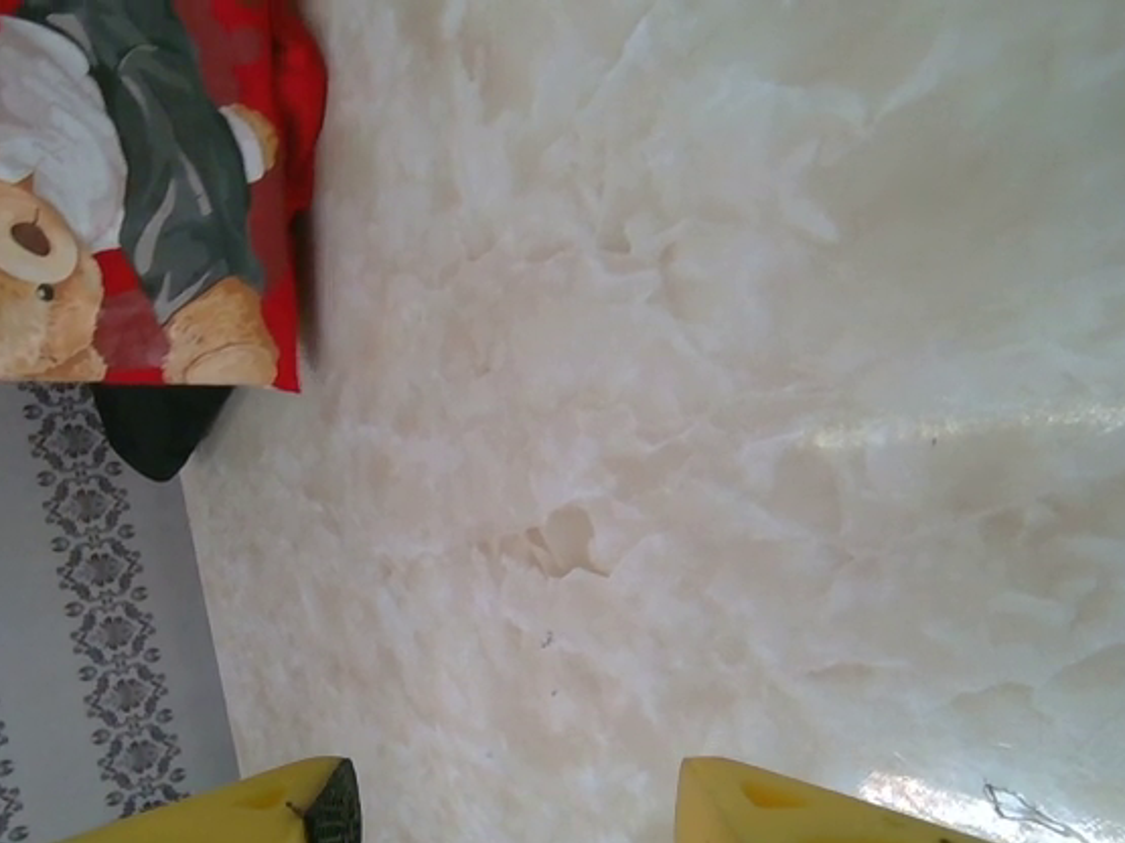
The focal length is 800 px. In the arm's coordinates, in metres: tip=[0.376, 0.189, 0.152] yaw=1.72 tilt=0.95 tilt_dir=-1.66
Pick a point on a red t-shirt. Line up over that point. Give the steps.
Red t-shirt: pixel (55, 193)
Spot straight below the gripper: (1023, 558)
Gap right in the image: about -0.359 m
Gap up in the image: about 0.099 m
Image right, in the arm's axes = (cos(yaw), sin(yaw)) = (cos(1.72), sin(1.72)) = (-0.149, 0.989)
Image up, in the arm's axes = (-sin(yaw), cos(yaw)) = (-0.989, -0.149)
Move = gap right * image right + gap up * image up = -0.359 * (-0.149, 0.989) + 0.099 * (-0.989, -0.149) = (-0.044, -0.370) m
Goal = tip + move = (0.376, 0.189) + (-0.044, -0.370) = (0.332, -0.181) m
Distance to move = sqrt((-0.044)^2 + (-0.370)^2) = 0.373 m
Lined up to begin with (within 0.02 m)? 0.373 >= 0.02, so no
